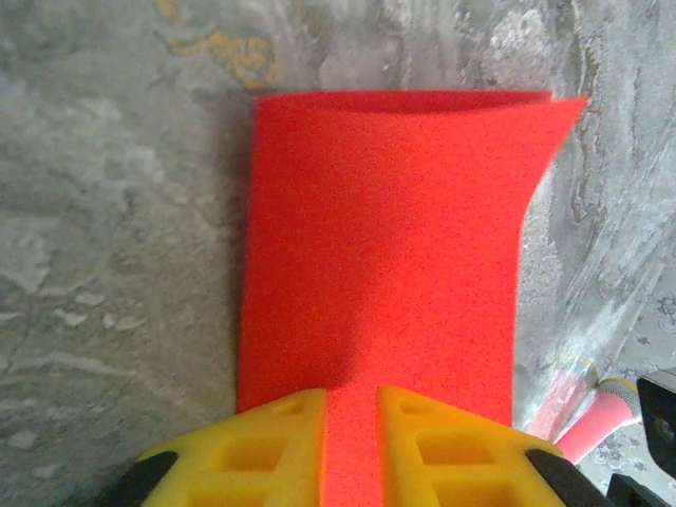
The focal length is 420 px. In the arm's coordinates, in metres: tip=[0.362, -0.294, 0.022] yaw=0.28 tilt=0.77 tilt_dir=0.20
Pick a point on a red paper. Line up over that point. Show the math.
Red paper: pixel (391, 195)
Going straight down, the gripper lands at: (342, 404)
Error right in the picture ≈ 0.011 m
Error up in the picture ≈ 0.049 m
Picture right, in the arm's axes = (cos(yaw), sin(yaw)) = (cos(0.28), sin(0.28)) = (0.961, 0.276)
Picture up, in the arm's axes = (-sin(yaw), cos(yaw)) = (-0.276, 0.961)
Move = error right * picture right + error up * picture up = 0.011 * (0.961, 0.276) + 0.049 * (-0.276, 0.961) = (-0.003, 0.050) m
New position = tip + move = (0.362, -0.294) + (-0.003, 0.050) = (0.359, -0.244) m
Length of the move = sqrt((-0.003)^2 + 0.050^2) = 0.050 m
Lined up before moving (within 0.02 m)? 0.050 >= 0.02, so no
